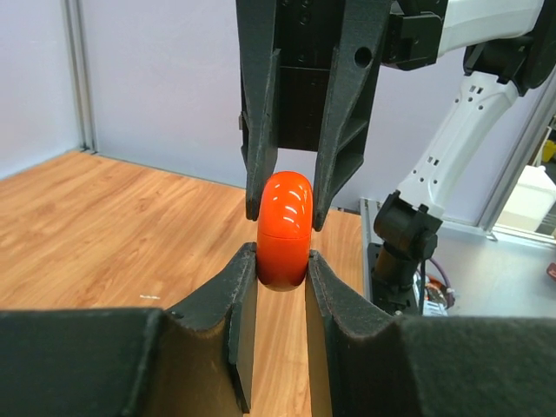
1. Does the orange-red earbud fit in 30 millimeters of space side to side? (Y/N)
Y.
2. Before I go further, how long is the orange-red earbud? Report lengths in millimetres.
46
